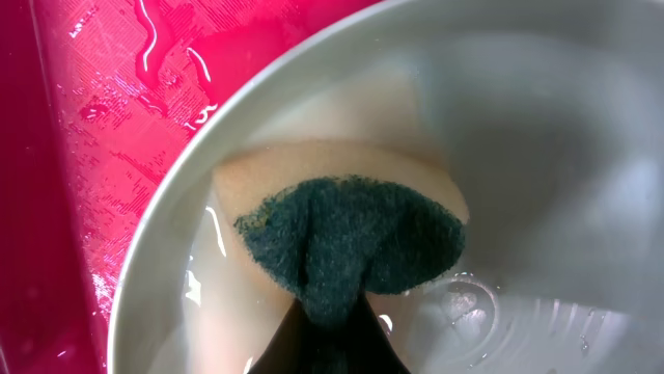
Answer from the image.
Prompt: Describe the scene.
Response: A dark gripper at the bottom edge pinches a folded sponge with a dark green side and a beige side, holding it inside a pale, round dish. The dish is wet and shiny, with some bubbles near the sponge. It sits on a wet, patterned pinkish-red surface.

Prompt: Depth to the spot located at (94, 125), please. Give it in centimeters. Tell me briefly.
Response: 8 centimetres or so.

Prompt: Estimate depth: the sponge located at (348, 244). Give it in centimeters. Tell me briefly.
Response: 8 centimetres, roughly.

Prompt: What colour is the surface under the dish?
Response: The surface is a bright pinkish red.

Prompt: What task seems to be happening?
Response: A gripper seems to be wiping or washing a dish with a sponge.

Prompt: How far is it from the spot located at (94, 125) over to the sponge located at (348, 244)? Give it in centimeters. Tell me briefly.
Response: Close to 7 centimetres.

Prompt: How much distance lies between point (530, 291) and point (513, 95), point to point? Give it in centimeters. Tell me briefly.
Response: Around 6 centimetres, point to point.

